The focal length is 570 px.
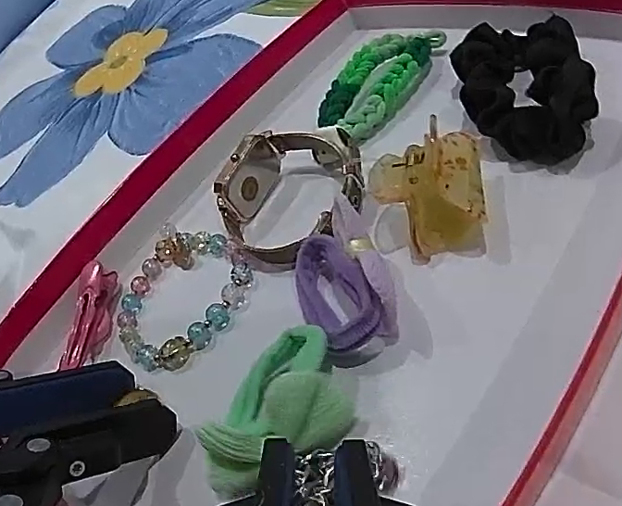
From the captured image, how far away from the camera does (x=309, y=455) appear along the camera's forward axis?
0.142 meters

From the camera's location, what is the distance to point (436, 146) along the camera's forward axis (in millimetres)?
180

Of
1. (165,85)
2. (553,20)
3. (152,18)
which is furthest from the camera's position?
(152,18)

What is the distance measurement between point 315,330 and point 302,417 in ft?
0.092

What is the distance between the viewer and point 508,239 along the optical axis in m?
0.175

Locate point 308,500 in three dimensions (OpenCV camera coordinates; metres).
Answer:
(0.000, 0.061, 0.131)

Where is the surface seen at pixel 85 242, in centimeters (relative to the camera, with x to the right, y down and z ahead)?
(-10.2, -0.6, 24.5)

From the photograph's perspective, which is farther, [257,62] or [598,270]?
[257,62]

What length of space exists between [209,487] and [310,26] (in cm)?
24.8

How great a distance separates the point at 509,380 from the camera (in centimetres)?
14.4

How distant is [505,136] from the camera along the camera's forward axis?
0.639 ft

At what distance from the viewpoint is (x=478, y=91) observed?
0.684 feet

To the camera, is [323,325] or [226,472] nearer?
[226,472]

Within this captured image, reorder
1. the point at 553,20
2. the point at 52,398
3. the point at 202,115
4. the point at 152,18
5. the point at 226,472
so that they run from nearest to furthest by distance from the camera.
the point at 226,472 → the point at 52,398 → the point at 553,20 → the point at 202,115 → the point at 152,18

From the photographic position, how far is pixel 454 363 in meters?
0.155

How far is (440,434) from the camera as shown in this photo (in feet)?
0.467

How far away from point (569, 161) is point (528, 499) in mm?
124

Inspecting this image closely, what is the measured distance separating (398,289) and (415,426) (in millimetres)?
48

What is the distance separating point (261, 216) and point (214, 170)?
0.165 feet

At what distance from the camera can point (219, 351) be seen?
0.635 feet

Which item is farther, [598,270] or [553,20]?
[553,20]

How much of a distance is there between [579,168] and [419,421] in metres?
0.105

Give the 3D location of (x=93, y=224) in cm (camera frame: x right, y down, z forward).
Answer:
(-9.9, -1.4, 24.7)
